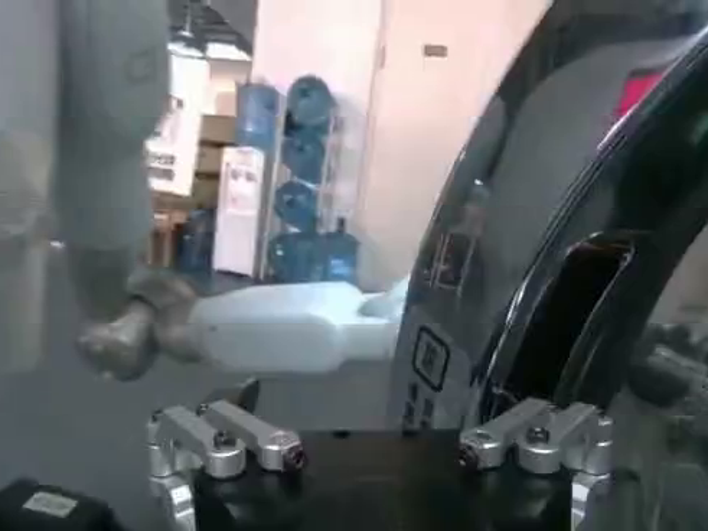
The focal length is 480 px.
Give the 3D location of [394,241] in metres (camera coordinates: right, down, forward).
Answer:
(0.277, -0.163, 3.324)

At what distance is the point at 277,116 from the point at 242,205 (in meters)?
0.619

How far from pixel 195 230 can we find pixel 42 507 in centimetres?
248.1

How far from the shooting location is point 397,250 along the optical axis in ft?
10.897

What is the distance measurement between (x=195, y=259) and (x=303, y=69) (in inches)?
59.01

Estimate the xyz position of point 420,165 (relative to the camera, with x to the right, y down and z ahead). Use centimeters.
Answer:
(44.6, -67.5, 325.1)

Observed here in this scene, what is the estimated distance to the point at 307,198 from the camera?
305.6 cm

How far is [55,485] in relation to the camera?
3.125ft

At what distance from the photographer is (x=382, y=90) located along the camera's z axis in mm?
3264

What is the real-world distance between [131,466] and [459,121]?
2800 mm

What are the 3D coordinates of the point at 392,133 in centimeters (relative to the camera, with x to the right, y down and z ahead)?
(26.3, -89.6, 327.6)

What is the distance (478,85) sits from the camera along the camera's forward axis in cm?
312.3

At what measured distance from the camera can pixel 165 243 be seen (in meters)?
3.310

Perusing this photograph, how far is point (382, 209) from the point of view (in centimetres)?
332.9

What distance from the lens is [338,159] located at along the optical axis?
10.942 feet

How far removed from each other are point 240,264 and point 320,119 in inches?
42.32

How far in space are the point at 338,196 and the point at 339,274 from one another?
56.7 cm

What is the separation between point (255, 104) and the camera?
10.138ft
